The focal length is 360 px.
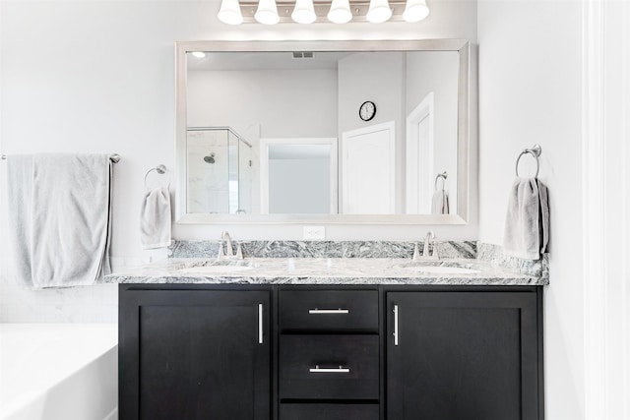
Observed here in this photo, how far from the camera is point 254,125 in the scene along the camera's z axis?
2025 millimetres

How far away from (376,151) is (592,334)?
48.8 inches

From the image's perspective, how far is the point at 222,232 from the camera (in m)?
1.99

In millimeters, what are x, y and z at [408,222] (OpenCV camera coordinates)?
(512, 71, 2008)

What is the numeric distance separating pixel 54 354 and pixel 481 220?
2.31 m

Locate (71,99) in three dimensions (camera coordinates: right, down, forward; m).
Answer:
(-1.39, -0.63, 2.07)

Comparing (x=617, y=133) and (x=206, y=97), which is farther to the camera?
(x=206, y=97)

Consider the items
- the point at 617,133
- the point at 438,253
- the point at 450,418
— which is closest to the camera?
the point at 617,133

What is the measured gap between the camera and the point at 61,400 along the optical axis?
1.40 meters

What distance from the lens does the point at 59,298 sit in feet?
6.75

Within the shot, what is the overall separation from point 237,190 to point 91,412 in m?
1.20

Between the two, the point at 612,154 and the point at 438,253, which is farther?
the point at 438,253

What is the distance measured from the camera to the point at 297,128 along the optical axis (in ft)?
6.63

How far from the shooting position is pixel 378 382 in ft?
4.58

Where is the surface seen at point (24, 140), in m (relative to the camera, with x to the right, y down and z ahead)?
(-1.65, -0.40, 2.07)

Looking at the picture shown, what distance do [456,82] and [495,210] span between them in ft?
2.44

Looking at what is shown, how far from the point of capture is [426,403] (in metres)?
1.39

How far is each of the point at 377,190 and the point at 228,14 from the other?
4.09ft

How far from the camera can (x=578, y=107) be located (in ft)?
3.88

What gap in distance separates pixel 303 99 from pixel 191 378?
1.46 metres

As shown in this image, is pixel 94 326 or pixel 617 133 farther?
pixel 94 326

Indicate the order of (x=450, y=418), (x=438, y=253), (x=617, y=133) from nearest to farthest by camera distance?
(x=617, y=133) → (x=450, y=418) → (x=438, y=253)

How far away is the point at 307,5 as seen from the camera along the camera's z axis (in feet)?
6.40
